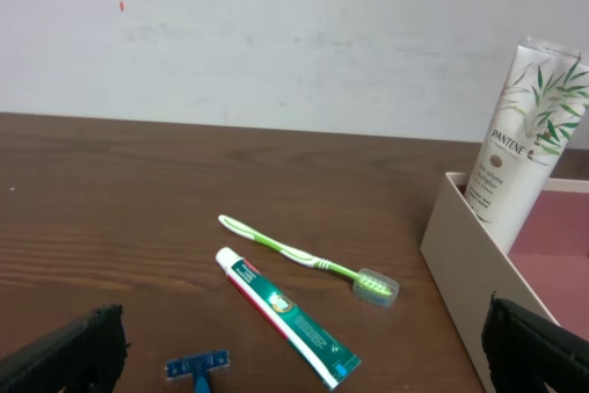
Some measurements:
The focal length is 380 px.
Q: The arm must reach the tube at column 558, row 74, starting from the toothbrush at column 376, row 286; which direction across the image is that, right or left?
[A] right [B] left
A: A
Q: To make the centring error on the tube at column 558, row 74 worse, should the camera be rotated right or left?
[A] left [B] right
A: A
